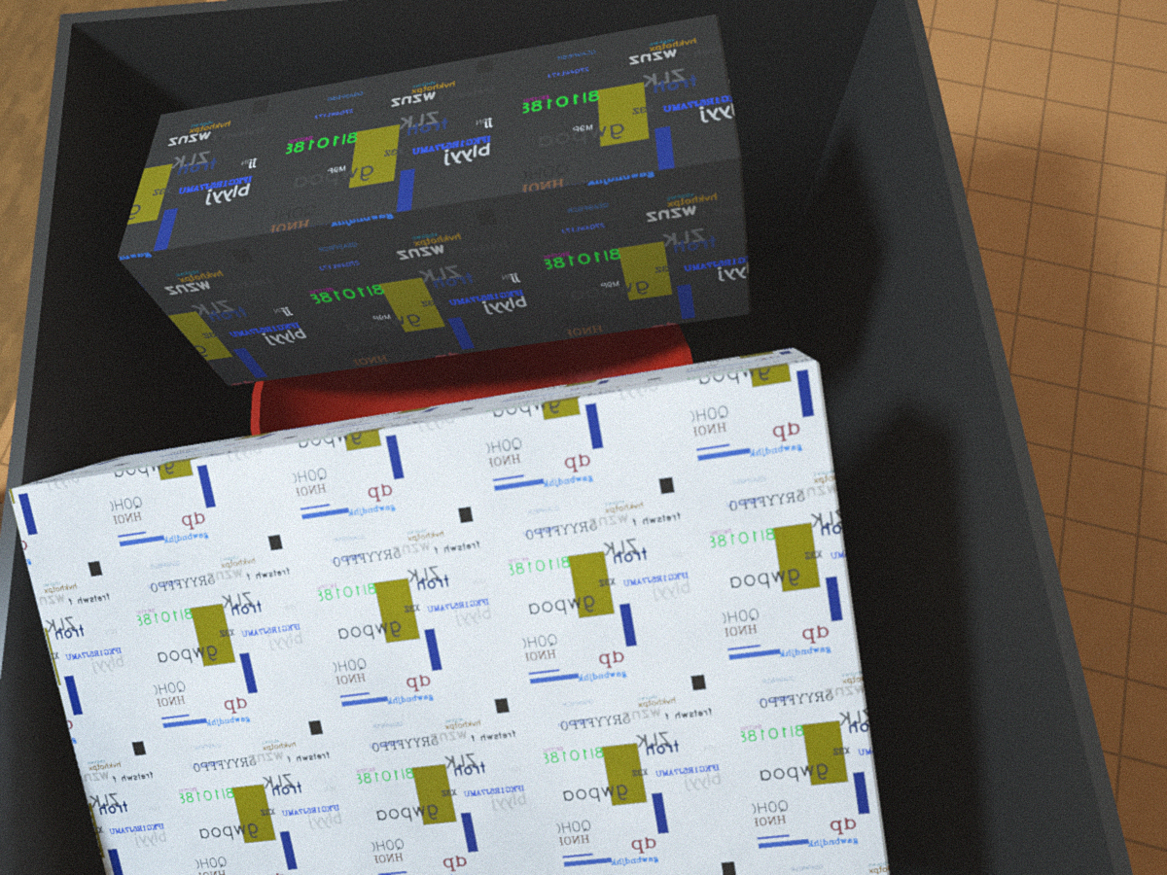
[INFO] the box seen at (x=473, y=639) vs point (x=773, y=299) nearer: the box seen at (x=473, y=639)
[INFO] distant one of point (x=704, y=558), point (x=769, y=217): point (x=769, y=217)
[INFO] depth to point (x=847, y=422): 45.1 cm
